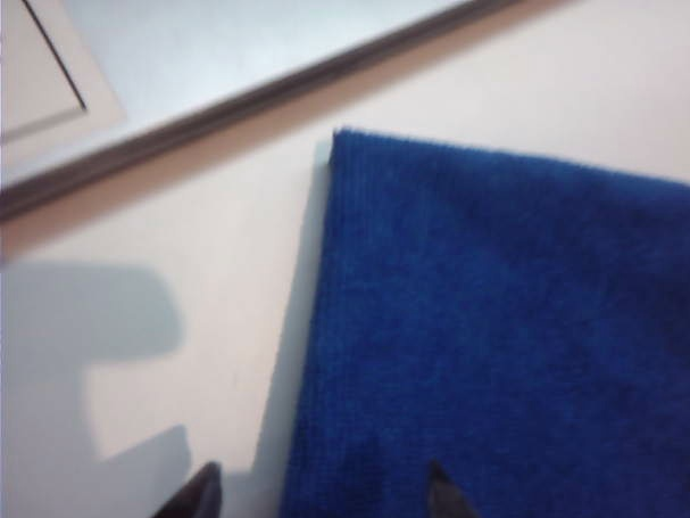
Am I, at my fingertips, closer than 4 centimeters to the blue rag?
Answer: no
